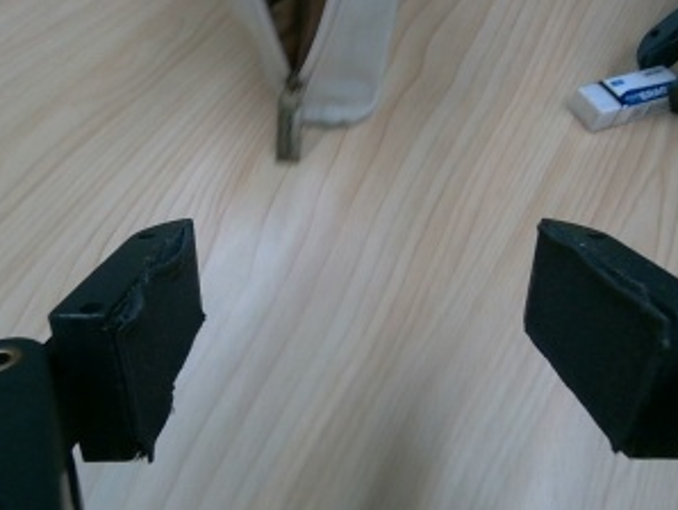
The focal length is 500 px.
Q: Relative position in the image: is the white pouch at (319, 30) right or left of the small boxy eraser at (624, 99)?
A: Left.
Q: Looking at this image, is the small boxy eraser at (624, 99) narrow enough for a gripper whose fingers open to 5 cm?
A: Yes.
